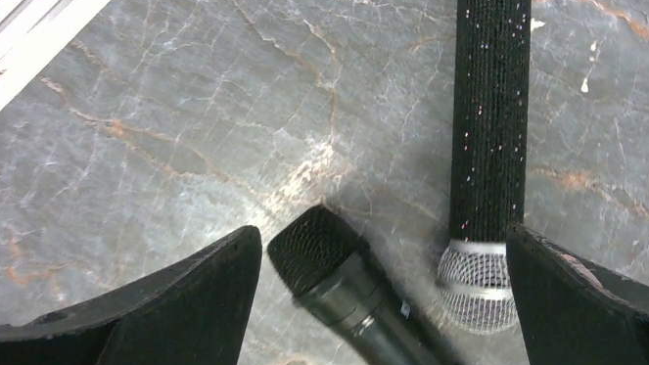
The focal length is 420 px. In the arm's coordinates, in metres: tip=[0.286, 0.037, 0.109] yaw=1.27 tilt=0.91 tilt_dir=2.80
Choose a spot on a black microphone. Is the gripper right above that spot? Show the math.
Black microphone: pixel (327, 265)
Spot straight below the gripper: (374, 219)
Gap right in the picture ≈ -0.023 m
Gap up in the picture ≈ -0.019 m
Picture right, in the arm's axes = (cos(yaw), sin(yaw)) = (cos(1.27), sin(1.27)) = (0.296, 0.955)
Picture up, in the arm's axes = (-sin(yaw), cos(yaw)) = (-0.955, 0.296)
Move = gap right · picture right + gap up · picture up = -0.023 · (0.296, 0.955) + (-0.019) · (-0.955, 0.296) = (0.011, -0.028) m
Target = tip + move = (0.286, 0.037) + (0.011, -0.028) = (0.297, 0.009) m
Distance to move = √(0.011² + (-0.028)²) = 0.030 m
Lined up (within 0.02 m)? 0.030 ≥ 0.02, so no
